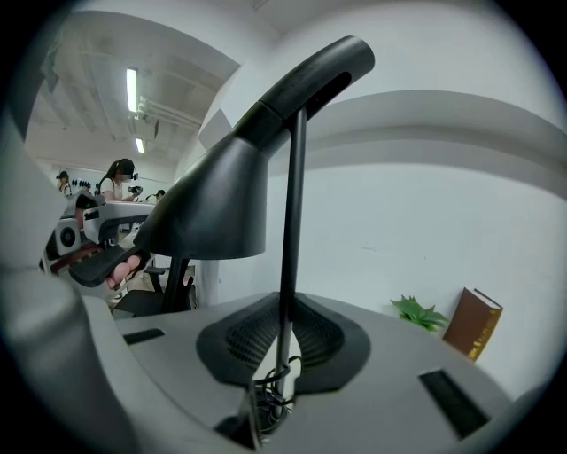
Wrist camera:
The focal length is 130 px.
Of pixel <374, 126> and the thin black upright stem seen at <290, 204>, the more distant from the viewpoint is pixel <374, 126>.
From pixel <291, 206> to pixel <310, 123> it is 19.9 in.
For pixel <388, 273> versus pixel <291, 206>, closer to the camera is pixel <291, 206>.
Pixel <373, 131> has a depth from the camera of 14.6 in.
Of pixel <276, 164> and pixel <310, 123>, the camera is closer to pixel <310, 123>.
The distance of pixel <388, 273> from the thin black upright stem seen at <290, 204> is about 15.9 in.
